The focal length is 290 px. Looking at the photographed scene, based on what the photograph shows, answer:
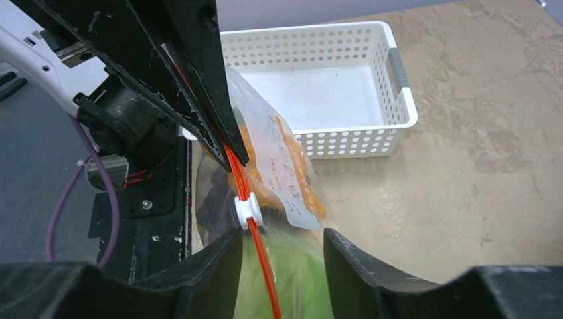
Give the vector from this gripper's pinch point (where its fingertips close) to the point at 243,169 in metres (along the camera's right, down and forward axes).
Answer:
(-0.020, -0.033, 0.004)

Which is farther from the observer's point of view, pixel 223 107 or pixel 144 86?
pixel 223 107

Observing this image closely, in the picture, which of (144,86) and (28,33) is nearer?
(144,86)

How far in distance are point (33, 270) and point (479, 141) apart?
19.94 inches

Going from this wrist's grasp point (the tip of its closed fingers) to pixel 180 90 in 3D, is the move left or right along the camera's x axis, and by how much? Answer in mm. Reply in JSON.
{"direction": "left", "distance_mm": 41}

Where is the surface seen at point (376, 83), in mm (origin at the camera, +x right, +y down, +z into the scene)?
(151, -135, 485)

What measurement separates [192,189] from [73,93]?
184mm

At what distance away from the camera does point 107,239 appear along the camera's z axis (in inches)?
14.96

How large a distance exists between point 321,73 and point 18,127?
1.750 ft

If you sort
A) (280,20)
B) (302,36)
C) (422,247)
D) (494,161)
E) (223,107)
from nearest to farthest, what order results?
(223,107)
(422,247)
(494,161)
(302,36)
(280,20)

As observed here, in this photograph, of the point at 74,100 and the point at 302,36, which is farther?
the point at 302,36

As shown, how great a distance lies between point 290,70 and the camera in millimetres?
521

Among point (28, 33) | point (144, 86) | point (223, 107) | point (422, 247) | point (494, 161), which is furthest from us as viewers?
point (494, 161)

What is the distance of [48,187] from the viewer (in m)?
0.428

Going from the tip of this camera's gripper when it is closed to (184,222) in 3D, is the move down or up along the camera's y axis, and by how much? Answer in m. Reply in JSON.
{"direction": "down", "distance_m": 0.045}

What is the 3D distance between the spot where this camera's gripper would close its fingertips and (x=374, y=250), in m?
0.251

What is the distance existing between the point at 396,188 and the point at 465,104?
0.657ft

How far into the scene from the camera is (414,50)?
53.3 centimetres

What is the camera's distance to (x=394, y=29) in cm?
56.8

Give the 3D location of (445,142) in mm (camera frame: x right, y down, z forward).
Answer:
(238, -31, 430)

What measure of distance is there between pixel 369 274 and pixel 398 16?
0.638 metres

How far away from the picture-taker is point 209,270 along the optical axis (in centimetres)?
8.4

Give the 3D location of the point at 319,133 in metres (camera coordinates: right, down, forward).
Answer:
(0.041, -0.037, 0.356)

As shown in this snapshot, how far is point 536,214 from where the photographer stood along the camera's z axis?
1.202 feet

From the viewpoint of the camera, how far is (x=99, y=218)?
39.5 cm

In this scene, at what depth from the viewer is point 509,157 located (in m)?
0.410

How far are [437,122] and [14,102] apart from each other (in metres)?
0.740
